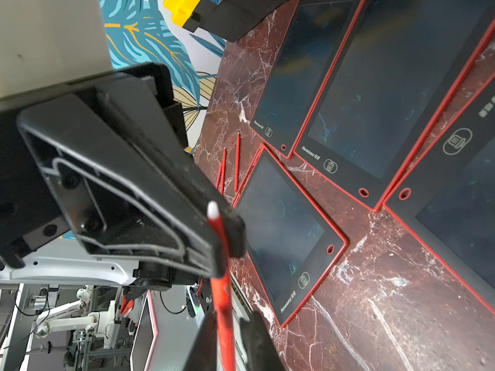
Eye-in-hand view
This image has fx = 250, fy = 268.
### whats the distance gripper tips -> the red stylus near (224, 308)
0.8 cm

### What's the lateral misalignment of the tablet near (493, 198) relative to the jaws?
17.9 cm right

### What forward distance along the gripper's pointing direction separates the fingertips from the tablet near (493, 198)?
8.7 cm

